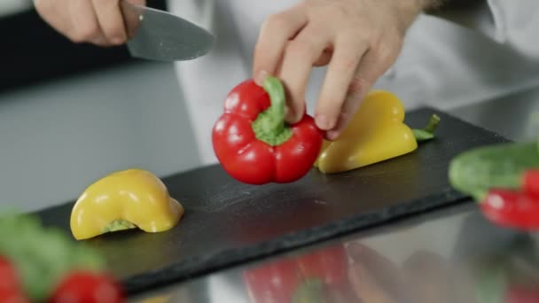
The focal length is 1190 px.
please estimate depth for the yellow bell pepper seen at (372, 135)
36 inches
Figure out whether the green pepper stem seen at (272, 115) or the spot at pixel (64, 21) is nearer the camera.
the green pepper stem seen at (272, 115)
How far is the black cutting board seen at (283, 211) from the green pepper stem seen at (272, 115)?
3 inches
